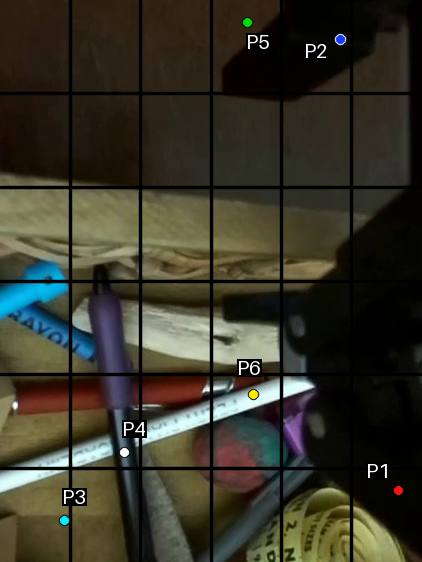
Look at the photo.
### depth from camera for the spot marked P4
21.6 cm.

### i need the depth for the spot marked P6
23.7 cm.

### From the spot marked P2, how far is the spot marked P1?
9.1 cm.

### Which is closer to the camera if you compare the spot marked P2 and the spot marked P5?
The spot marked P2.

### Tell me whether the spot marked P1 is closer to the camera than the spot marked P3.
Yes.

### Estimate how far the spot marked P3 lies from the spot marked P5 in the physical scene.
19.5 cm.

